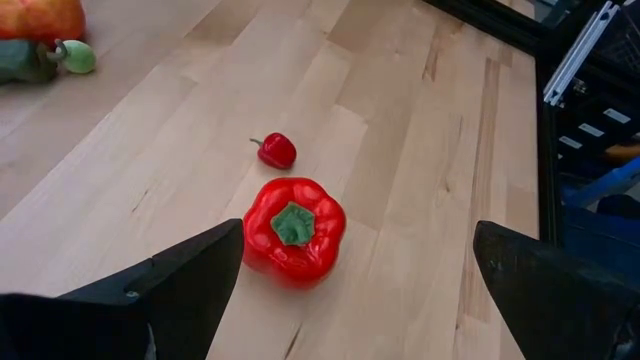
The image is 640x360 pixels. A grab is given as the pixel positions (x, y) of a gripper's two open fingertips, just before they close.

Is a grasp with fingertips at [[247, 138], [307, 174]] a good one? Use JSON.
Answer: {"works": true}

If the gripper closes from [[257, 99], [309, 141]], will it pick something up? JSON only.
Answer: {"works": false, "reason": "misses"}

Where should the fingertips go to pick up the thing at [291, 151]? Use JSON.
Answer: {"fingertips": [[241, 139], [312, 168]]}

